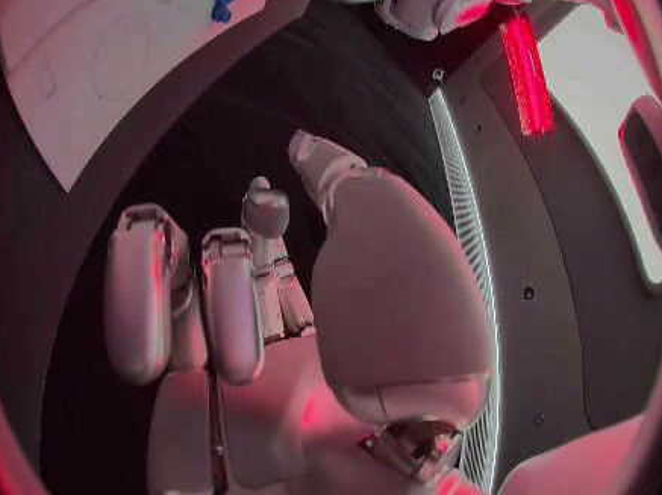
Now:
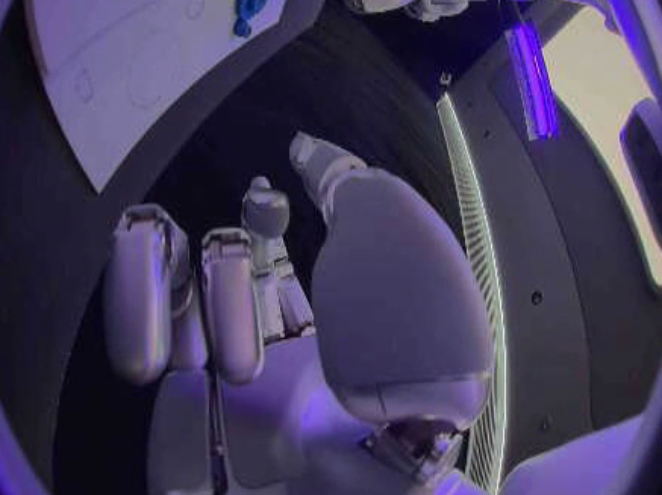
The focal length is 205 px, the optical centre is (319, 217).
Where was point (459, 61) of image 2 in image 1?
[452, 56]
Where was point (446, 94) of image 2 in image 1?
[438, 90]
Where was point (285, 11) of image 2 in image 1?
out of view
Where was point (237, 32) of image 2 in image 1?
[215, 17]
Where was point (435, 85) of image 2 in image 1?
[427, 80]
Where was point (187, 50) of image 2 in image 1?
[158, 37]
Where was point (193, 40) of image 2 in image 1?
[164, 25]
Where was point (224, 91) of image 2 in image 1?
[205, 82]
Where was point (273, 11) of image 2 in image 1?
out of view
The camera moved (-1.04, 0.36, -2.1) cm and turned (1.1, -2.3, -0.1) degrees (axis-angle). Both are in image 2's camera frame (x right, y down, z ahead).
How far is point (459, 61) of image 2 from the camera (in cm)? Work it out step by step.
Same point in image 1: (452, 56)
Lens distortion: too large to triangulate
Depth by eye ≈ 210.8 cm
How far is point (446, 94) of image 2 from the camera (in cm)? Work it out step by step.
Same point in image 1: (438, 90)
Lens distortion: too large to triangulate
Depth by eye ≈ 241.4 cm
